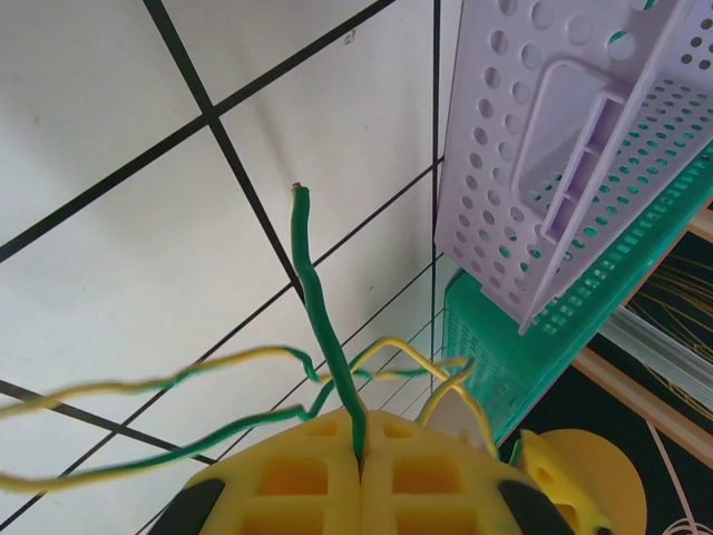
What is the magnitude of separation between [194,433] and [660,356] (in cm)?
72.2

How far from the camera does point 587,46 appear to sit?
0.141m

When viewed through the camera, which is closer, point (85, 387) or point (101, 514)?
point (85, 387)

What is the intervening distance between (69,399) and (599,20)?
21.9 cm

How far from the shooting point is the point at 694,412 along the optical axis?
65.3cm

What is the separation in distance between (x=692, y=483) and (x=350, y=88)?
0.746m

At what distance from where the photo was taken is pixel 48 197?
113 millimetres

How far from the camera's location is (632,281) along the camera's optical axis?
327 millimetres

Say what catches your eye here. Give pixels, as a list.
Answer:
- green cable [316, 301]
- yellow cable [412, 354]

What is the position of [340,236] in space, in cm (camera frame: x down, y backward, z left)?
(-1.6, -21.9, 0.7)

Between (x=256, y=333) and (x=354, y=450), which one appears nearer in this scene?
(x=354, y=450)

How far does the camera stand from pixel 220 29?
0.386 ft

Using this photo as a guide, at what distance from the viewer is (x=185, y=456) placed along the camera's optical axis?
0.751ft

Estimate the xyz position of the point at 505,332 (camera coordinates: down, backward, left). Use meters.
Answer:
(0.047, -0.330, -0.113)

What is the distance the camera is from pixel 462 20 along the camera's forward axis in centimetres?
18.0

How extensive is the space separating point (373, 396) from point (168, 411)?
0.826 feet

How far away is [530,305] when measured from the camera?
0.775 ft

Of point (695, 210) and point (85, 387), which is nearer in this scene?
point (85, 387)
